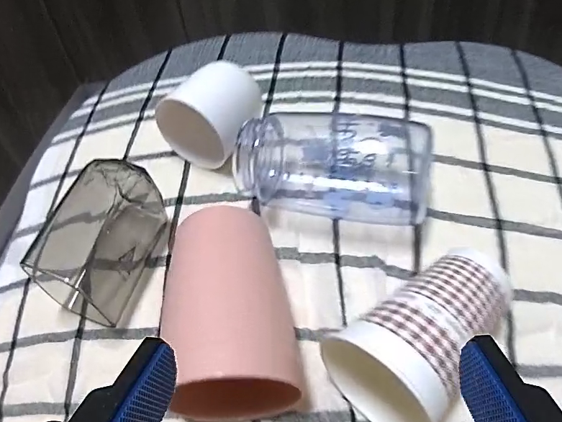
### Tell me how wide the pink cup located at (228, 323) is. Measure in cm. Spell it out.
seven centimetres

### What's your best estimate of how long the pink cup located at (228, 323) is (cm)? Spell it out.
twelve centimetres

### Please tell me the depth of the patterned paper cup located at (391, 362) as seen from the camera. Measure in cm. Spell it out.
eighteen centimetres

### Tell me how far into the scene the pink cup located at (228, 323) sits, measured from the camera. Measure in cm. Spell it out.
twenty centimetres

